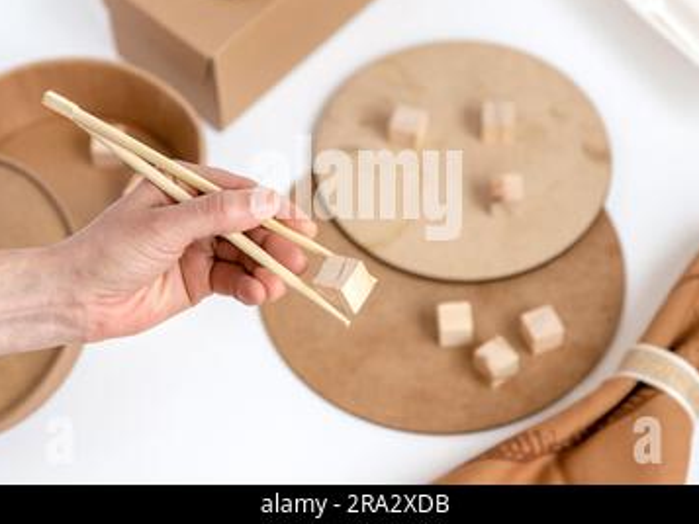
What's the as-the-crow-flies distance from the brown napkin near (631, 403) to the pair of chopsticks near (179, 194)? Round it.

roughly 1 ft

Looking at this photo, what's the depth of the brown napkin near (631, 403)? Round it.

roughly 4 ft

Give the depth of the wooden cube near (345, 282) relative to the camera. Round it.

roughly 4 ft

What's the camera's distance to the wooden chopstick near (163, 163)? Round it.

roughly 4 ft

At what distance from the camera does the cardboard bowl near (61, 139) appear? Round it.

roughly 5 ft

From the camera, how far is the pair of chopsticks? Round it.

roughly 4 ft

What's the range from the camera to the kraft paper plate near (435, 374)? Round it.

roughly 4 ft

